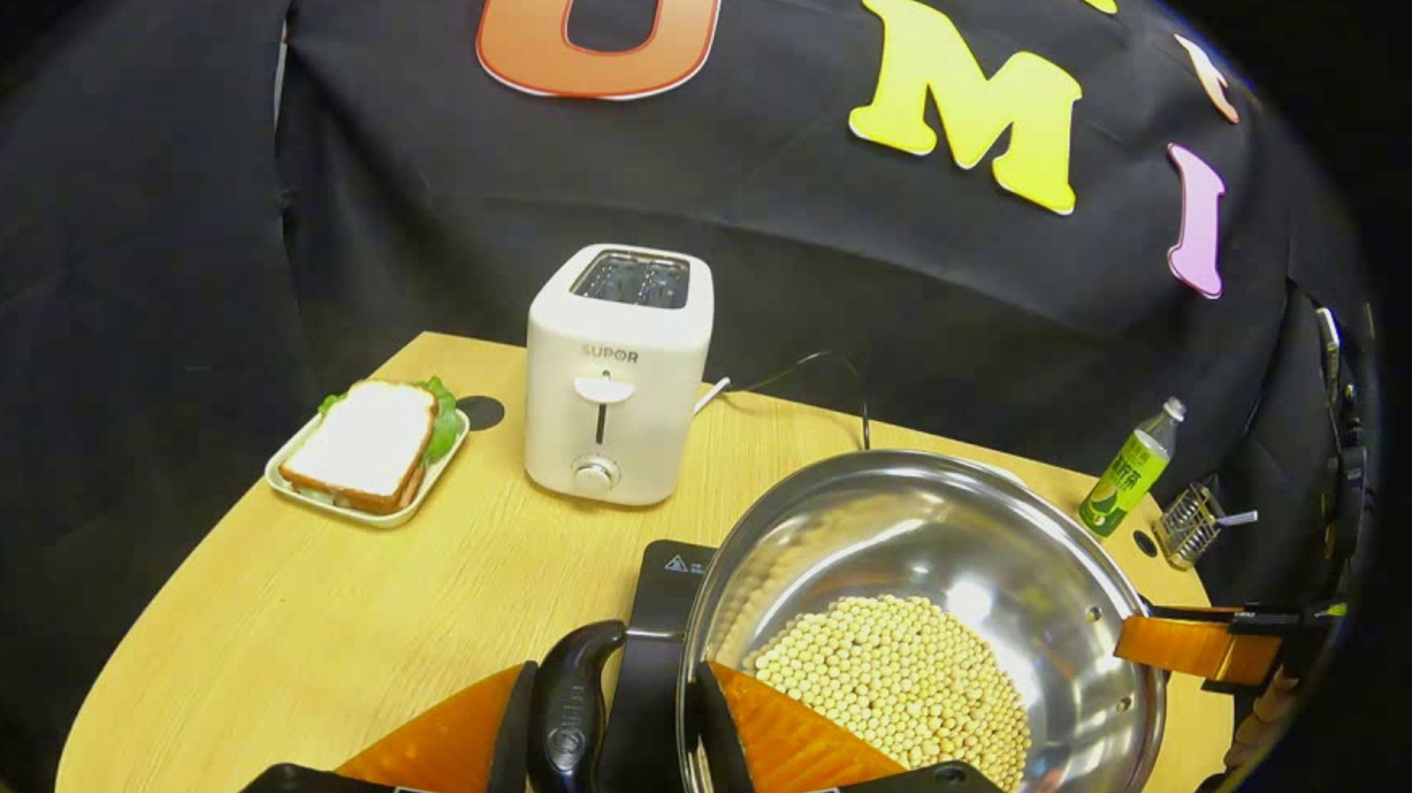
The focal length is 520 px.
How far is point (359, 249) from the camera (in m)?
0.540
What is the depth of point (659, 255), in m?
0.444
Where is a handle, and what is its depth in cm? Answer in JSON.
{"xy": [569, 714], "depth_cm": 10.7}
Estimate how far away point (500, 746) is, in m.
0.090
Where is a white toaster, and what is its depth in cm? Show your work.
Location: (619, 310)
Edges: (528, 358), (698, 386)
Size in pixels = sqrt((698 - 528)^2 + (386 - 358)^2) = 172 px
Real size: about 10.9 cm
Depth = focal length * real size / size in pixels = 520 * 10.9 / 172 = 33.0 cm
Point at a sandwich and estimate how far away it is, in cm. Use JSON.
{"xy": [361, 461], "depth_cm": 32.0}
